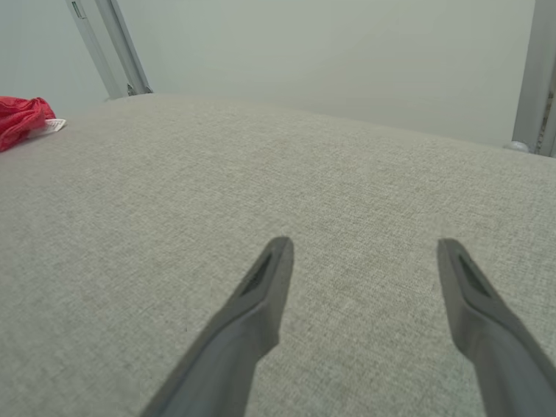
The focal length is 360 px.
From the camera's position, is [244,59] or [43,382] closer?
[43,382]

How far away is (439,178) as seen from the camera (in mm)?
209

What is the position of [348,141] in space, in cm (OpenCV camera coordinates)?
(5.5, -5.3, 28.1)

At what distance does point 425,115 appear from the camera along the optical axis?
561 mm

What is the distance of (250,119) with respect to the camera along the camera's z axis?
359 millimetres

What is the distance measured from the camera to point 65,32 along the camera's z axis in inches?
35.79

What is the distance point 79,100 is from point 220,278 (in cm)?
94.5

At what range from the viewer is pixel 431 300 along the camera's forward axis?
13.4 centimetres

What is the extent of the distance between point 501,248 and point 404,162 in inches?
4.02

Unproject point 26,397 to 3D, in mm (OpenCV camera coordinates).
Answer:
(-91, 69, 147)

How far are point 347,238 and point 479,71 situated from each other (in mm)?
433

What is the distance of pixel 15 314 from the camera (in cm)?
18.7

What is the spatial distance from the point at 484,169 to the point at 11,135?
0.440m

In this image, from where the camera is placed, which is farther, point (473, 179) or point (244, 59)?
point (244, 59)

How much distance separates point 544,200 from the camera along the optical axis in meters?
0.173

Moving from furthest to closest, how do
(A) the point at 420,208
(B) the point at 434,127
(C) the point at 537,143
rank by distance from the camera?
(B) the point at 434,127 → (C) the point at 537,143 → (A) the point at 420,208

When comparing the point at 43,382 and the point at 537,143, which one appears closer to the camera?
the point at 43,382

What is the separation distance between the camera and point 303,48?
668 mm

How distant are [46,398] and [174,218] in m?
0.105

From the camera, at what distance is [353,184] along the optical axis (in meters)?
0.219

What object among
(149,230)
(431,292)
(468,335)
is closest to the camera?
(468,335)

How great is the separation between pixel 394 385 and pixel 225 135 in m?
0.260

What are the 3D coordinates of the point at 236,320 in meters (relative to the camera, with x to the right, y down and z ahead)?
(-0.009, 0.024, 0.080)
